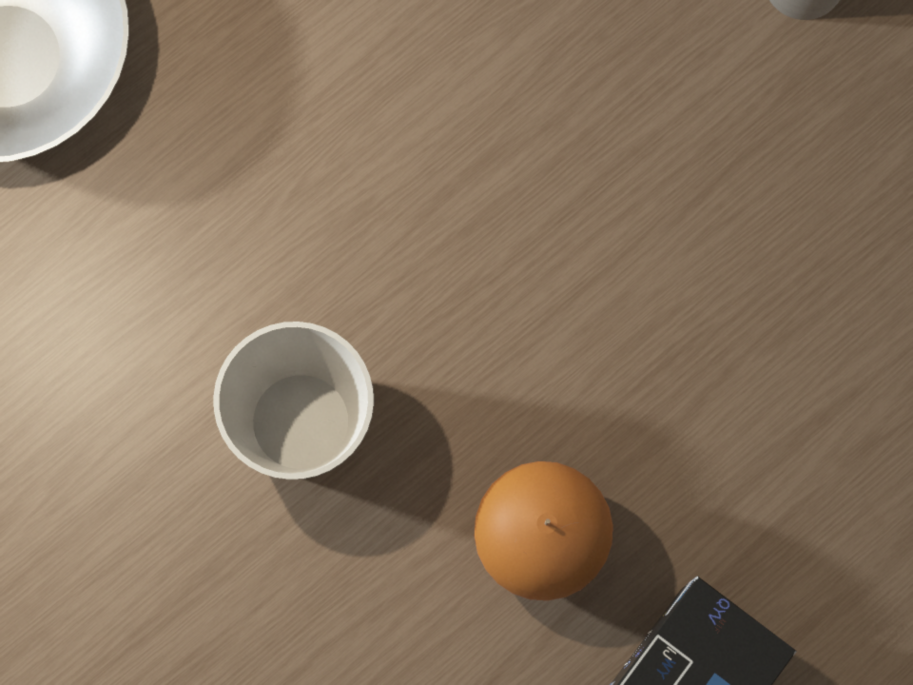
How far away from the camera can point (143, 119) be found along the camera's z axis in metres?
1.303

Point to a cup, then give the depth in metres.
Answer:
(293, 400), 1.267 metres

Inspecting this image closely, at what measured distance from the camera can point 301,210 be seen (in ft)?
4.245

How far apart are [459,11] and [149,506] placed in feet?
1.133

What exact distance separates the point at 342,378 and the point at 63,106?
0.236 metres

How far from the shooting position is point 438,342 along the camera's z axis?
1280 mm

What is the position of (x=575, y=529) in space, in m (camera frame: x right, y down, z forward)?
(0.064, 0.101, 1.190)

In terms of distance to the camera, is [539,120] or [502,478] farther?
[539,120]

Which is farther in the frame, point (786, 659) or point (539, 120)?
point (539, 120)

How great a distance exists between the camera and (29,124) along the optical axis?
129.4cm

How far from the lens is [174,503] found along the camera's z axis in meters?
1.259

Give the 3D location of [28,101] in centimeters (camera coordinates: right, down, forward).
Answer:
(-25.2, -14.2, 130.0)

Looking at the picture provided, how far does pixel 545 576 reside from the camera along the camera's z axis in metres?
1.193

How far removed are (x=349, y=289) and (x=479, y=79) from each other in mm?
149

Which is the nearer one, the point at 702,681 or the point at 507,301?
the point at 702,681

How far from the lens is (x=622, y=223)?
50.99 inches

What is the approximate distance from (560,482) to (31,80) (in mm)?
397

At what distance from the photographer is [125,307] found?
1281mm
